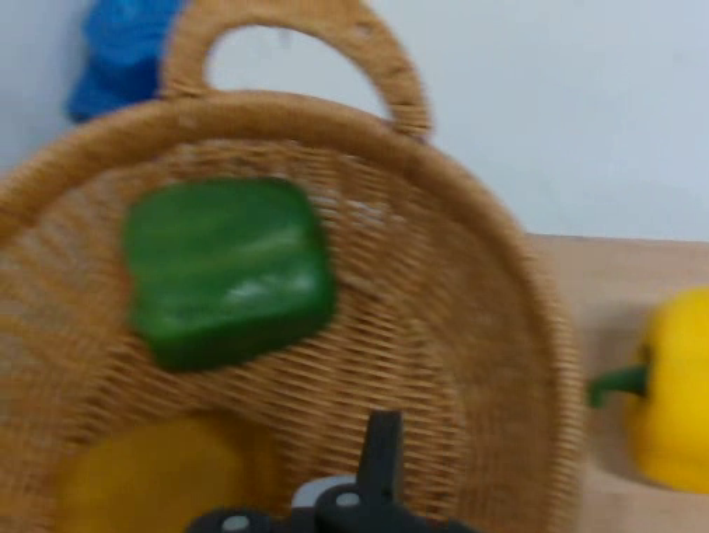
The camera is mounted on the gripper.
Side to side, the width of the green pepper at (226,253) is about 0.074 m.
